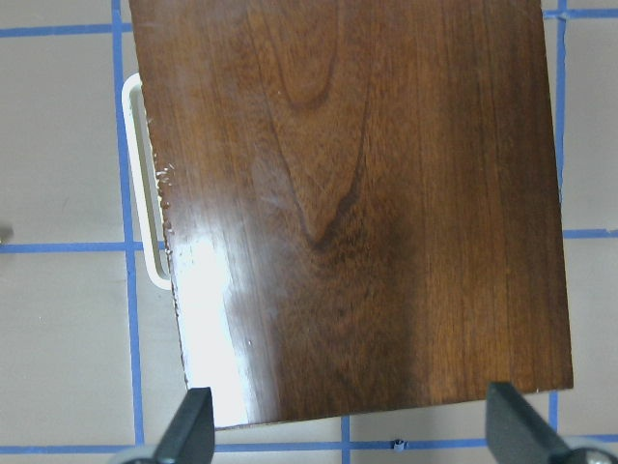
How far does the camera sit from point (206, 177), in m? Round it. Leave out the unit.

0.29

Is point (313, 343) located more distant from the camera compared to point (504, 405)? Return a boolean.

true

Is point (105, 248) more in the foreground than point (354, 182)? Return a boolean.

false

Point (5, 133) or point (243, 314), farther from camera?

point (5, 133)

what is distance between point (313, 343) and point (354, 182)
Answer in m. Round it. Leave out the unit.

0.11

If I drew a straight line from point (504, 405) to point (5, 133), how long would it be, in m? Round it. Leave out the unit.

0.57

If you measured straight from point (206, 177) to point (243, 314) with a ruler, what would you get, in m? Round it. Leave out the unit.

0.09

